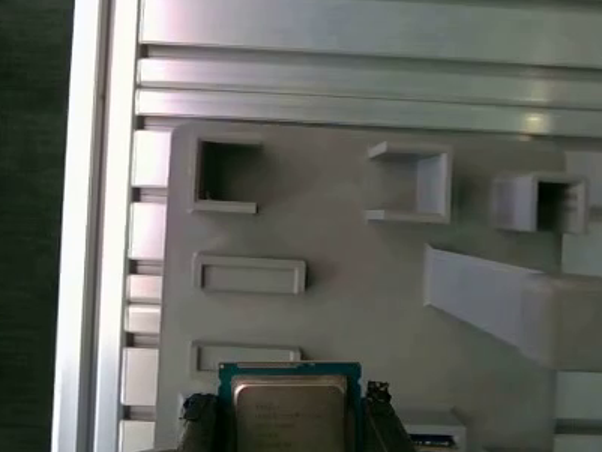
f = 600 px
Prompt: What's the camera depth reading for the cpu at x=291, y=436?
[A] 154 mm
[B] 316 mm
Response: A

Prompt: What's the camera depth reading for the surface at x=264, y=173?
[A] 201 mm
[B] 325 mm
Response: B

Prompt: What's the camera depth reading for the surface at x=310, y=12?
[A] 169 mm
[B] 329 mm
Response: B

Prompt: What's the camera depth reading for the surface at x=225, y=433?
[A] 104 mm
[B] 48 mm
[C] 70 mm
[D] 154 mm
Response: D

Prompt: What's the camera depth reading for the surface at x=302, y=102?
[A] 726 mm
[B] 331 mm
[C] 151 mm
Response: B

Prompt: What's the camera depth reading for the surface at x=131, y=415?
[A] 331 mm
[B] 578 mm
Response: A

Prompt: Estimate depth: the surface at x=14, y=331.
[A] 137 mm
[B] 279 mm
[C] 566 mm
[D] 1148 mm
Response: D

